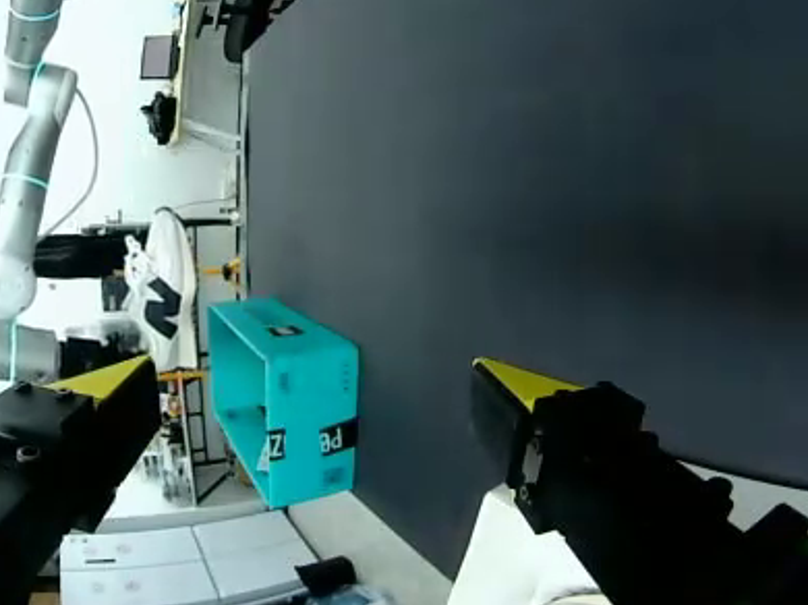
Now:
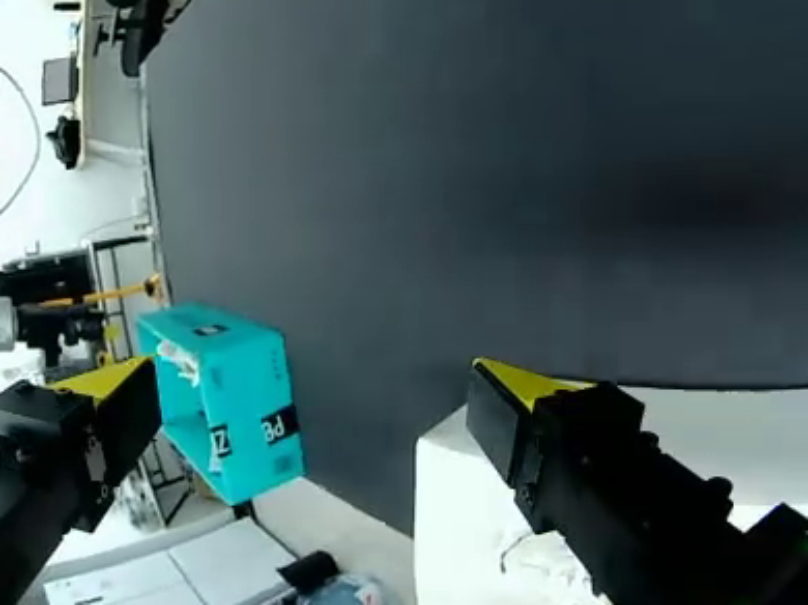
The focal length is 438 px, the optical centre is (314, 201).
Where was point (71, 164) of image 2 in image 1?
[164, 140]
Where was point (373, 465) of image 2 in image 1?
[420, 490]
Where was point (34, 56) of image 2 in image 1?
[135, 32]
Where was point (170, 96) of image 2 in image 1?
[268, 90]
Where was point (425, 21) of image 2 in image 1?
[548, 46]
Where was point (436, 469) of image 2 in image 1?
[493, 524]
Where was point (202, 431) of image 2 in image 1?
[259, 430]
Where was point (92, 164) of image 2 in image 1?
[185, 143]
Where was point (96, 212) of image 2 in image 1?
[183, 190]
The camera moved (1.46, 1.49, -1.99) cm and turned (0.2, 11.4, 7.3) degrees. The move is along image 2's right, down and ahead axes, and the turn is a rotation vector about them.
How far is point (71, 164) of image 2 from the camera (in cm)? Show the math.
Same point in image 1: (164, 140)
Lens distortion: too large to triangulate
Estimated depth ≈ 277.0 cm
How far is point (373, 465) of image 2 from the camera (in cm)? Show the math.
Same point in image 1: (420, 490)
Lens distortion: too large to triangulate
Estimated depth ≈ 54.1 cm
